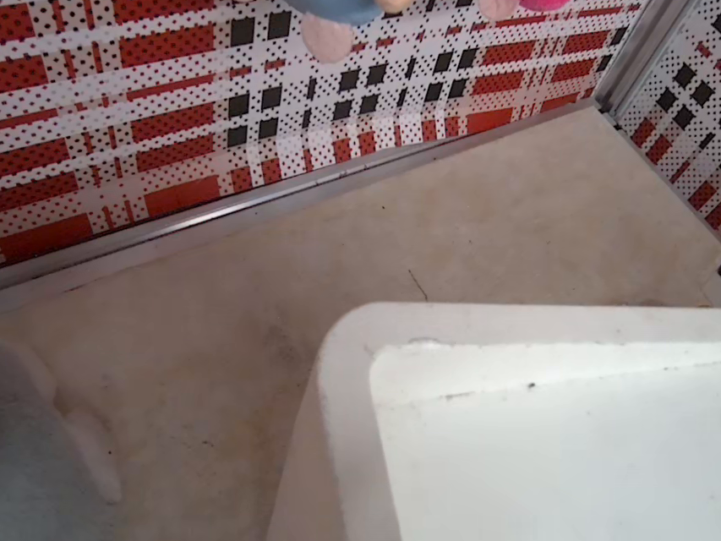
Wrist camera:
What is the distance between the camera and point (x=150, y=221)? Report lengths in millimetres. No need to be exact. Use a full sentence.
Point (x=150, y=221) sits 527mm from the camera.
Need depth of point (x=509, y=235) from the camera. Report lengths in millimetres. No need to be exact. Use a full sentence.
The z-distance from the camera to point (x=509, y=235) is 578mm.
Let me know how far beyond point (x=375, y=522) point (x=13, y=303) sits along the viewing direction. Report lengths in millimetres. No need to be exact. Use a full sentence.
From the viewpoint, point (x=13, y=303) is farther than point (x=375, y=522) by approximately 315mm.
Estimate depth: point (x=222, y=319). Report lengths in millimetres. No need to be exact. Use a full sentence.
Point (x=222, y=319) is at a depth of 463mm.
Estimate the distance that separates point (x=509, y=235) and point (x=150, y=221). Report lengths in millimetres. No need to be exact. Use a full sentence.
As the crow flies, point (x=509, y=235) to point (x=150, y=221) is 345mm.
